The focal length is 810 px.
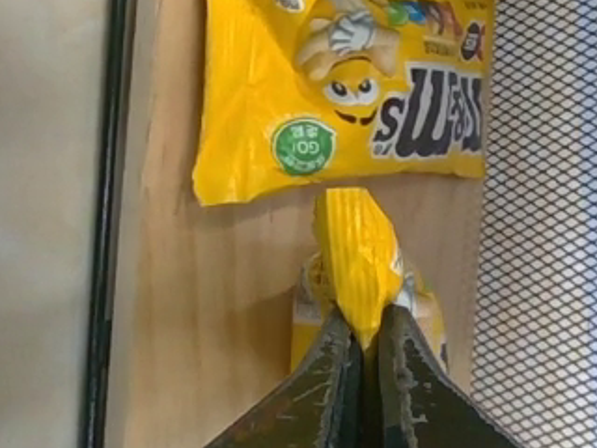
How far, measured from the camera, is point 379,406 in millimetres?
108

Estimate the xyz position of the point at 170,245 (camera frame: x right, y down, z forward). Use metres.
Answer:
(-0.030, 0.005, 0.199)

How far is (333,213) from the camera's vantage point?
0.14 meters

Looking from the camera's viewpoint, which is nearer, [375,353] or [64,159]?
[375,353]

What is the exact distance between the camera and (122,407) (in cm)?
20.2

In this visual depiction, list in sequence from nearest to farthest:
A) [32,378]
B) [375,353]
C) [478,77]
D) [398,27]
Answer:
[375,353] → [32,378] → [398,27] → [478,77]

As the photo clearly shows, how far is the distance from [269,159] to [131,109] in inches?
1.36

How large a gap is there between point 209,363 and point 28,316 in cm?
4.5

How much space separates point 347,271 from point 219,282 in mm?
78

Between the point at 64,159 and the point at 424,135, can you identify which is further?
the point at 424,135

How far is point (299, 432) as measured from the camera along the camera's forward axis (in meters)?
0.09

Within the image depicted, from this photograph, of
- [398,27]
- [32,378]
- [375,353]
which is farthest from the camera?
[398,27]

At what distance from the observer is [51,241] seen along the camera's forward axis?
0.624ft

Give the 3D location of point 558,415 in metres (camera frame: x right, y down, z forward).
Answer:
(0.130, 0.096, 0.392)

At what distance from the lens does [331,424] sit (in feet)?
0.30

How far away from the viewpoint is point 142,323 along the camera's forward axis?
198 millimetres

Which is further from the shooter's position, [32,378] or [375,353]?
[32,378]

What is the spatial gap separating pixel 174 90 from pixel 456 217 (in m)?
0.12

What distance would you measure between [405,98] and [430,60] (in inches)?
0.54

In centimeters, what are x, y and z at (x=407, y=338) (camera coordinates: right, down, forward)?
(1.7, 1.8, 12.3)

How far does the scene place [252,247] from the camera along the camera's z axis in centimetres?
21.5

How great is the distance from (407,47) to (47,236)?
0.10 metres

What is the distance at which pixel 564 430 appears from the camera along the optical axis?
396 millimetres
